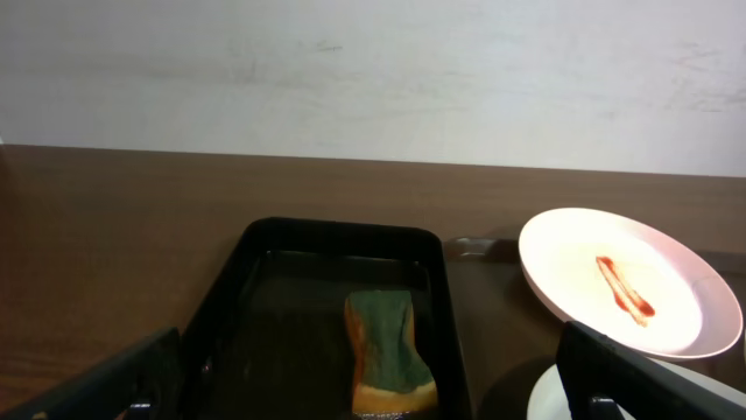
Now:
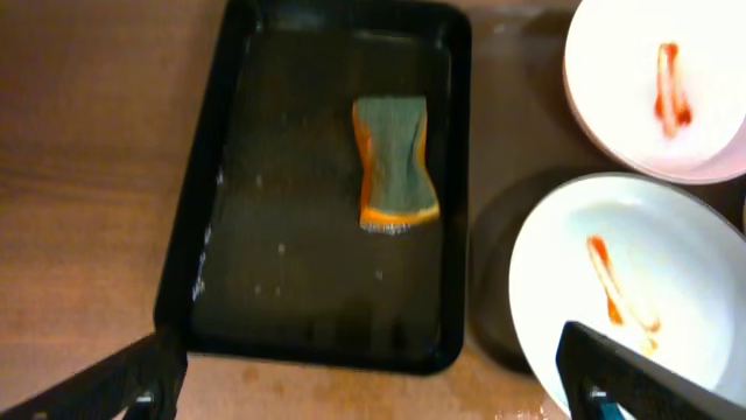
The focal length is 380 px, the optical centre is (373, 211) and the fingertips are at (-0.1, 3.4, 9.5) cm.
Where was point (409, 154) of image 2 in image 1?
[399, 334]
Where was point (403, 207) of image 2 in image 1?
[398, 384]
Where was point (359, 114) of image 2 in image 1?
[351, 305]
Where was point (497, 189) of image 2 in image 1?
[493, 380]
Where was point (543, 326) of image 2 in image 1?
out of view
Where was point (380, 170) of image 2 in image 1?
[372, 349]
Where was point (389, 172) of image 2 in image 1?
[381, 349]
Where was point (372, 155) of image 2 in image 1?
[364, 338]
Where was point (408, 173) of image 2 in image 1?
[400, 351]
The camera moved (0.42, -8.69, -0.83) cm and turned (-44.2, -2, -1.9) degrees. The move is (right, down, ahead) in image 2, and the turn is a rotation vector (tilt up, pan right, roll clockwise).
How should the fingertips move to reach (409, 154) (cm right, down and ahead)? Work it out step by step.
Same point in image 1: (399, 334)
Lens distortion: small
With the camera's turn undone = (399, 334) rotated by (44.2, 2, 1.9) degrees = (416, 25)
Disparity in y = 25 - 154 = -129 px
Pixels from centre = 25 - 211 = -186 px
Depth = (focal length * move down - pixels from centre * move ahead) / disparity = (380 * (-8.69) - (-186) * (-0.83)) / (-129) = (-3302.2 - 154.38) / (-129) = -3456.58 / (-129) = 26.8 cm
Right of the camera = (x - centre x) * depth / focal length = (409 - 373) * 26.8 / 380 = 2.5 cm
Down from the camera = (y - centre y) * depth / focal length = (154 - 211) * 26.8 / 380 = -4.0 cm
From the fingertips = (right, down, depth) - fingertips = (2.5, -4.0, 26.8) - (-0.1, 3.4, 9.5) = (2.6, -7.4, 17.3) cm
Between the fingers? no
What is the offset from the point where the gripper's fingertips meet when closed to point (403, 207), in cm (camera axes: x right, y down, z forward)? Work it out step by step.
Same point in image 1: (398, 384)
Lens distortion: small
With the camera's turn undone = (398, 384) rotated by (44.2, 2, 1.9) degrees = (410, 76)
Disparity in y = 76 - 207 = -131 px
Pixels from centre = 76 - 211 = -135 px
Depth = (focal length * move down - pixels from centre * move ahead) / disparity = (380 * (-8.69) - (-135) * (-0.83)) / (-131) = (-3302.2 - 112.05) / (-131) = -3414.25 / (-131) = 26.1 cm
Right of the camera = (x - centre x) * depth / focal length = (403 - 373) * 26.1 / 380 = 2.1 cm
Down from the camera = (y - centre y) * depth / focal length = (207 - 211) * 26.1 / 380 = -0.3 cm
From the fingertips = (right, down, depth) - fingertips = (2.1, -0.3, 26.1) - (-0.1, 3.4, 9.5) = (2.2, -3.7, 16.6) cm
Between the fingers? no
